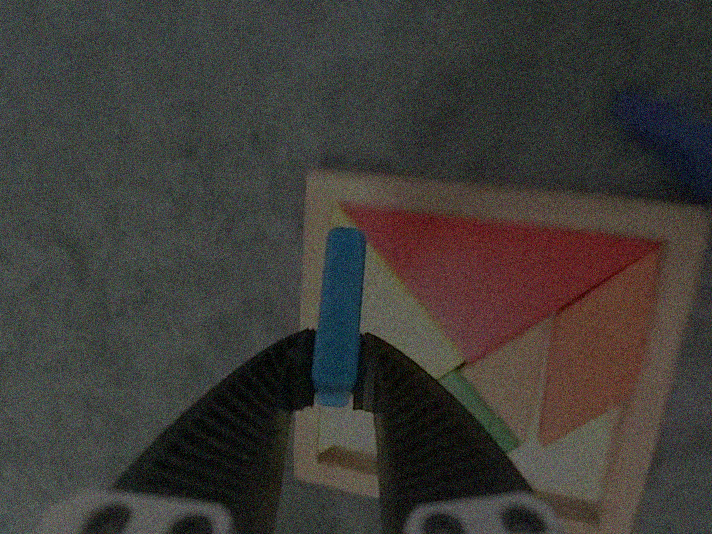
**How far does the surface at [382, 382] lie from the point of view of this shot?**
about 110 mm

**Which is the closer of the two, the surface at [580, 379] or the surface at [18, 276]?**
the surface at [580, 379]

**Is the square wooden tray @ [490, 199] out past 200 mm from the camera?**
no

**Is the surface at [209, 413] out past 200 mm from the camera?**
no

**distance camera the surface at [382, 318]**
about 181 mm

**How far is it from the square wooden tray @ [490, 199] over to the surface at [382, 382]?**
about 75 mm

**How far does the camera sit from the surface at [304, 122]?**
about 178 mm

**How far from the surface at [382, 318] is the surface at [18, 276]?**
about 173 mm

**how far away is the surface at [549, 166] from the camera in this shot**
about 160 mm

